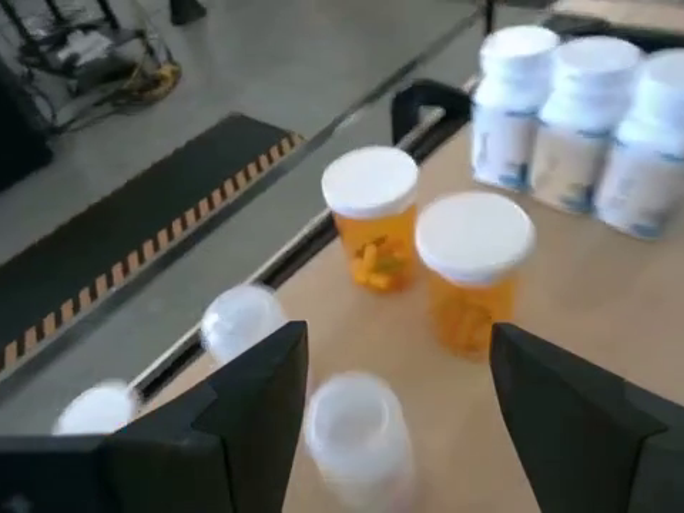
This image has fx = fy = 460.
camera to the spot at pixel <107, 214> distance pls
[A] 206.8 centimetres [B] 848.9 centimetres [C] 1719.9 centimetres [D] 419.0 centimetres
A

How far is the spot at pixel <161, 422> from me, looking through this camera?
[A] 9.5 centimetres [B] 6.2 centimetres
B

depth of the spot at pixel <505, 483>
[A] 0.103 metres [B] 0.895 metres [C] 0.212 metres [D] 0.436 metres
C

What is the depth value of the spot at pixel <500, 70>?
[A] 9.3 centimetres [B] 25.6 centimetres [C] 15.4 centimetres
B

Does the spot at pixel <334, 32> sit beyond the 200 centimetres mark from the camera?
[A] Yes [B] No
A

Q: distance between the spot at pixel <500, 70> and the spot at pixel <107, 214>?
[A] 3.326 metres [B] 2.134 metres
B

